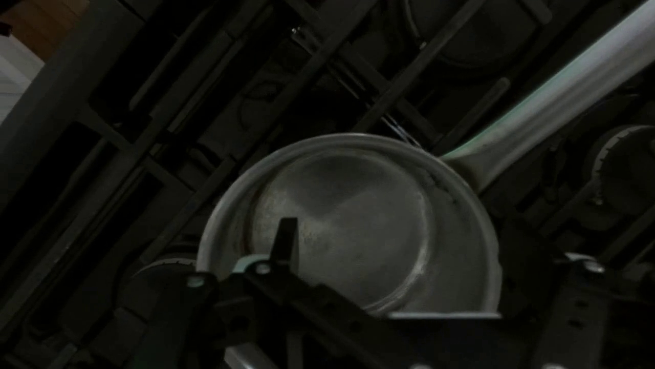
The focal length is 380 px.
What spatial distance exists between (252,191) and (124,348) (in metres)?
0.248

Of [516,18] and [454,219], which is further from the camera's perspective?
[516,18]

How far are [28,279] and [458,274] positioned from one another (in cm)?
30.2

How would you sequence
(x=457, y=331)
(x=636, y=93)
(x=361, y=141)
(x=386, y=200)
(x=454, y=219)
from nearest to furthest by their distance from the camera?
(x=457, y=331)
(x=361, y=141)
(x=454, y=219)
(x=386, y=200)
(x=636, y=93)

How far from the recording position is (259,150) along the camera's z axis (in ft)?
0.966

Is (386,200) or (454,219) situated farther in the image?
(386,200)

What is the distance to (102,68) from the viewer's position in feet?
0.797

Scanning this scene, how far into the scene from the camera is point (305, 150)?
0.176 metres

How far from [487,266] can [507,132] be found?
68mm

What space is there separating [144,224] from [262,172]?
20.3 centimetres

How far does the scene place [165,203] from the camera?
0.320 m

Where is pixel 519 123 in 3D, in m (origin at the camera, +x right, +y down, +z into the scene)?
(0.088, -0.030, 0.175)

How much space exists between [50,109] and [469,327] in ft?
0.920

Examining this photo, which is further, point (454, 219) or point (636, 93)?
point (636, 93)

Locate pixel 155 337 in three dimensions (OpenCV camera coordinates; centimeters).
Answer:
(-4.0, 3.5, 8.6)

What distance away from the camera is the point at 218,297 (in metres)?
0.109

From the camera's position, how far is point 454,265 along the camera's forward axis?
0.761ft

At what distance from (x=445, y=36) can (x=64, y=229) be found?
0.325 meters

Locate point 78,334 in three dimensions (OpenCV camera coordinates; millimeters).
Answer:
(-235, 137, 351)

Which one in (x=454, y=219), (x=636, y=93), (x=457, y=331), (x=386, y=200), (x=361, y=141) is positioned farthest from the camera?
(x=636, y=93)

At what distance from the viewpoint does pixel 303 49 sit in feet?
0.960

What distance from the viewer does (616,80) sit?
16.6cm

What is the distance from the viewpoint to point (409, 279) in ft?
0.880
